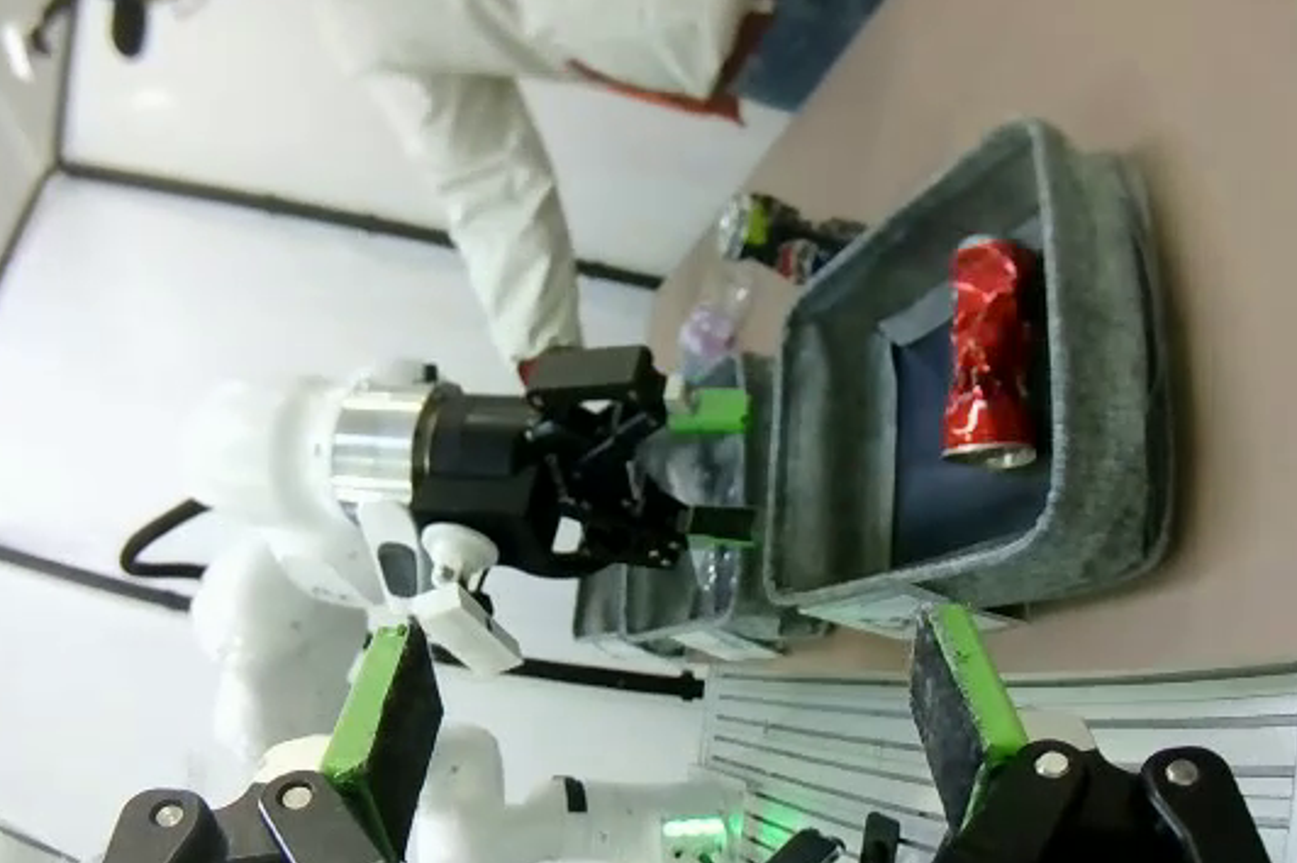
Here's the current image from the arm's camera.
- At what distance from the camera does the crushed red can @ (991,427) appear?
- 42.0 cm, roughly.
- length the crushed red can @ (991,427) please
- Around 12.0 cm, longest side.
